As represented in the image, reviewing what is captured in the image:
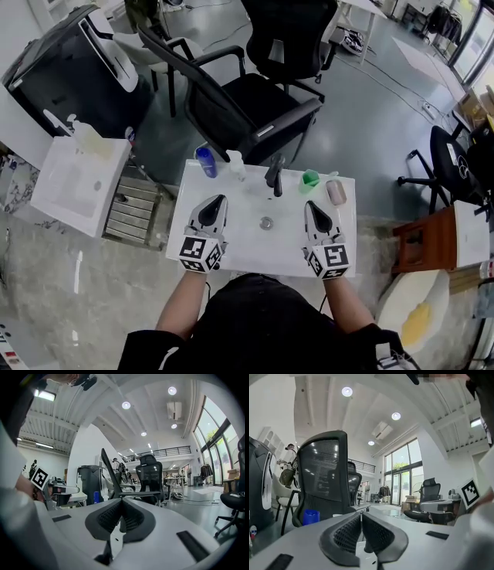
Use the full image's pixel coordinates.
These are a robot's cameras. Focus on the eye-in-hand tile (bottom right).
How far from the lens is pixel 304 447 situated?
12.55 inches

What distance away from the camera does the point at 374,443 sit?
6342 millimetres

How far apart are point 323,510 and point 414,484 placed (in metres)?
4.52

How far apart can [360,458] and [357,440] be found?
176.0 cm

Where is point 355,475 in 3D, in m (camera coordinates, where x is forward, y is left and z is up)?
(0.971, 0.222, -0.042)

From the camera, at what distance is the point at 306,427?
389.9 cm

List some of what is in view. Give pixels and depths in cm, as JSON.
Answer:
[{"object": "blue bottle", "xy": [310, 517], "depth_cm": 13.8}]

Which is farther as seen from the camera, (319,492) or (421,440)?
(421,440)

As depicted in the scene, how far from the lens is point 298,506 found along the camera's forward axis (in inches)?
13.23

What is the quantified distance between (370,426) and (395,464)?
11.302ft

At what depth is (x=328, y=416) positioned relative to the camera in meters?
4.11

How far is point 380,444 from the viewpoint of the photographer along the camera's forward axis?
21.131 feet

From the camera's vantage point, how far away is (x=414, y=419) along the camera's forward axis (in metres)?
3.74

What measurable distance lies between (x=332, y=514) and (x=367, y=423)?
19.268 feet

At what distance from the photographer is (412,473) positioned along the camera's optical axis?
13.724 feet

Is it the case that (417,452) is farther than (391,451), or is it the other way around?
(391,451)

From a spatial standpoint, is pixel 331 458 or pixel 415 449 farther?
pixel 415 449

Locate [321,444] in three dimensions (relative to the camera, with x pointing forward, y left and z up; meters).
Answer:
(0.287, 0.236, 0.135)
